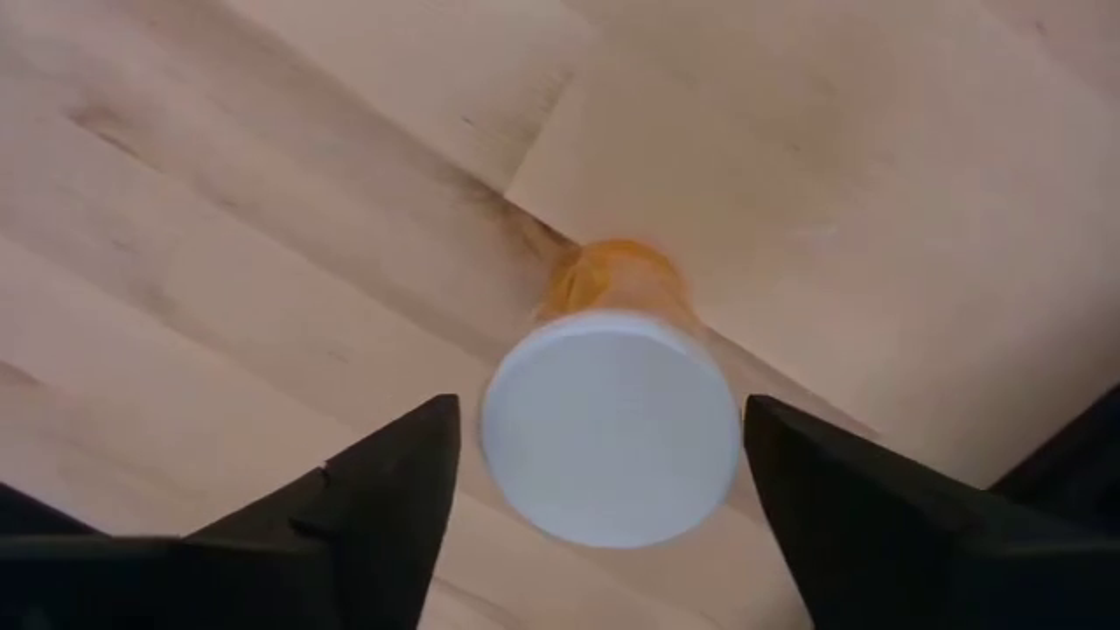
At what distance from the camera does the white cap at column 613, row 445 appear?
Answer: 9.5 centimeters
What would you say the width of the white cap at column 613, row 445 is?
Answer: 4.3 centimeters
